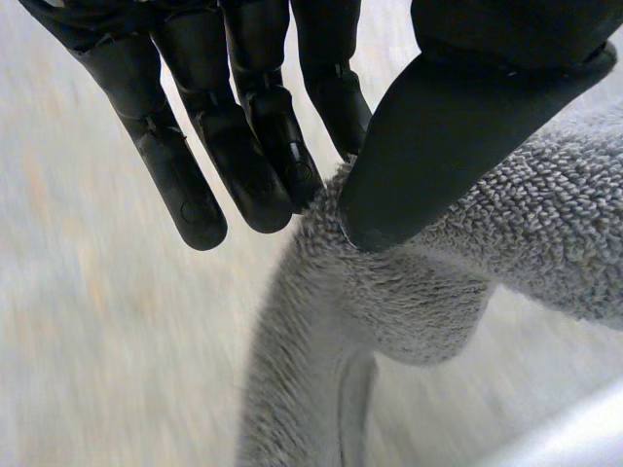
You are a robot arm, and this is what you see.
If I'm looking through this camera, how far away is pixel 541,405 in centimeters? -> 63 cm
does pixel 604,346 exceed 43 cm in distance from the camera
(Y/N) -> Y
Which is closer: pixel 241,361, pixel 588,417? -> pixel 241,361
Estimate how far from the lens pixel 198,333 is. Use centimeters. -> 53 cm
